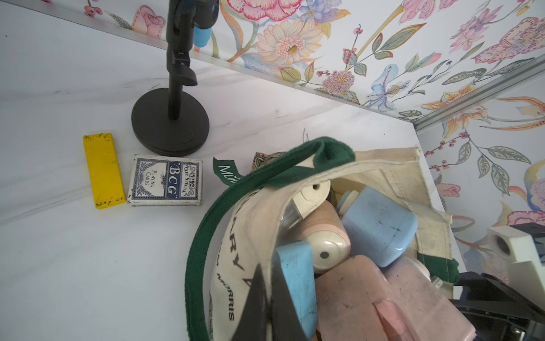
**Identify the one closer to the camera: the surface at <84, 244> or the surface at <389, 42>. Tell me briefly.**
The surface at <84, 244>, I think.

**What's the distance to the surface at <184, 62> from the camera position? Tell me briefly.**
Estimated at 188 millimetres.

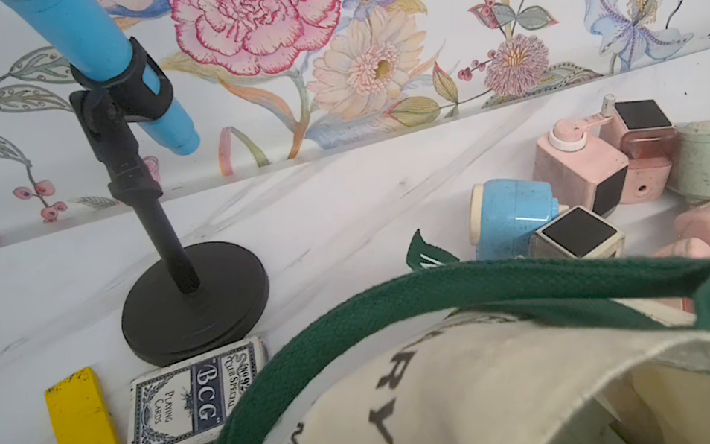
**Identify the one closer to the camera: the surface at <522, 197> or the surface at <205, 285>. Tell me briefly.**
The surface at <522, 197>, I think.

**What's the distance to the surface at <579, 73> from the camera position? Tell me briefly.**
Estimated at 625 millimetres.

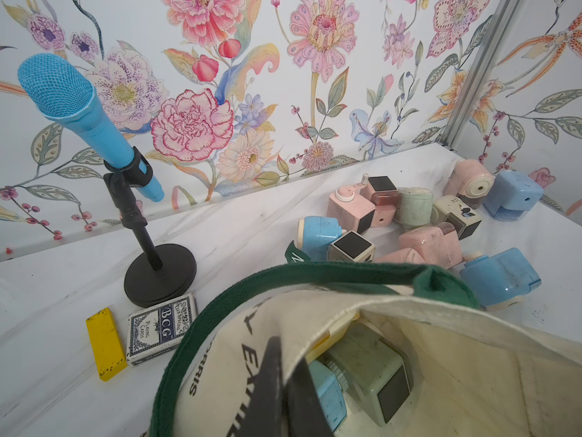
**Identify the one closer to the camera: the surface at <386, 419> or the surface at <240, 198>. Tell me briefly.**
The surface at <386, 419>, I think.

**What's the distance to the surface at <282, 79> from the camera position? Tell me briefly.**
Estimated at 477 millimetres.

